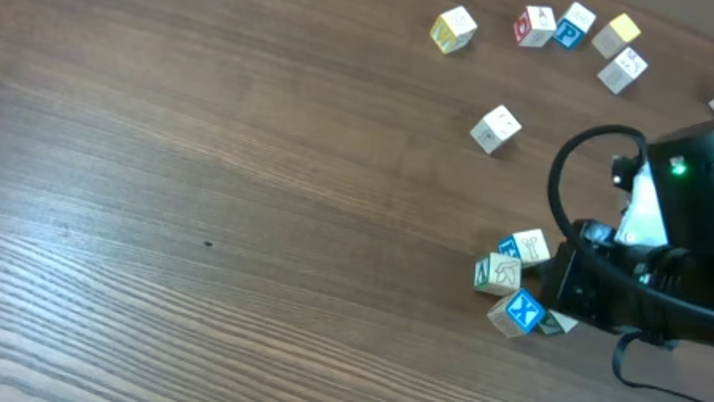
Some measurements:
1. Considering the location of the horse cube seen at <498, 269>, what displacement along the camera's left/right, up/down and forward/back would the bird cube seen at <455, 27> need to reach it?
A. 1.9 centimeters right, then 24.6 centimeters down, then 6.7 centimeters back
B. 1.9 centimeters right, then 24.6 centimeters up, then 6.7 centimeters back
A
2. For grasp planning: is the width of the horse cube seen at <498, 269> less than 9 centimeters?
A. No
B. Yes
B
